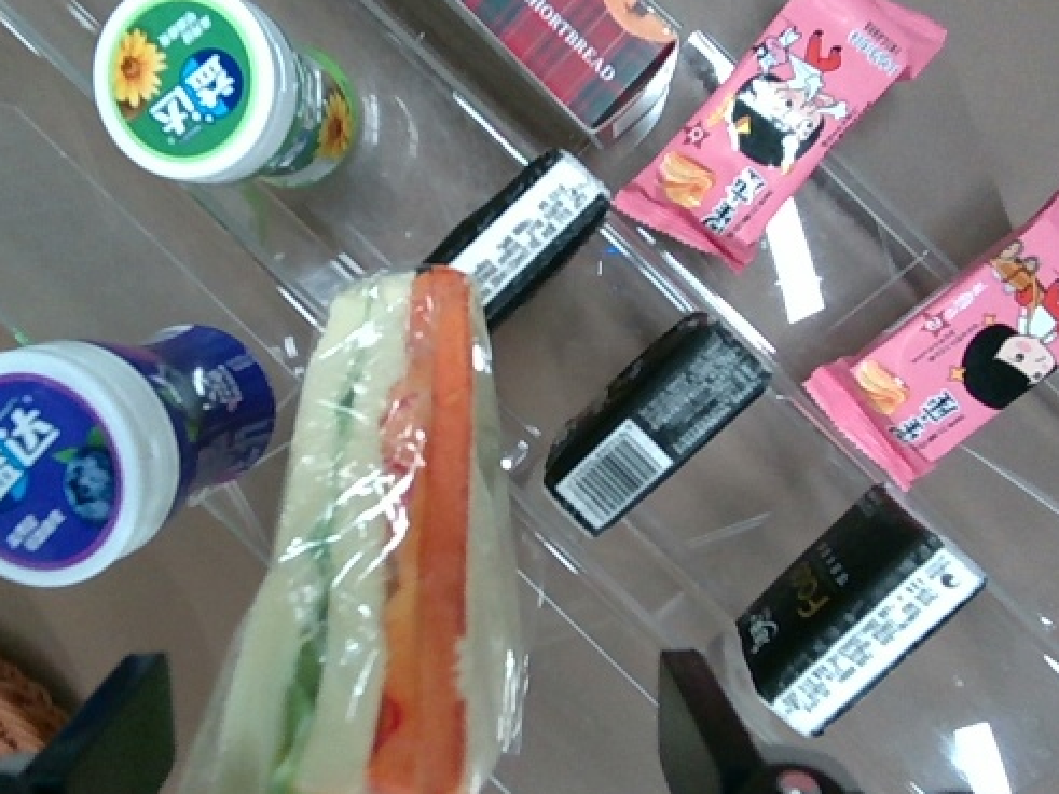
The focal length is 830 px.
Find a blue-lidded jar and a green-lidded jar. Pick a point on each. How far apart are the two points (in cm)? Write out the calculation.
Blue-lidded jar: pixel (65, 447), depth ≈ 18.1 cm
Green-lidded jar: pixel (210, 98), depth ≈ 22.8 cm
Offset in the image plane ≈ 9.4 cm
Depth offset = 22.8 - 18.1 = 4.7 cm
Straight-line distance = √(offset in the image plane² + depth offset²) = √(9.4² + 4.7²) = 10.5 cm
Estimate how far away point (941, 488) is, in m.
0.377
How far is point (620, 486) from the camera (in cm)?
25.5
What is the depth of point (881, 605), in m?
0.248
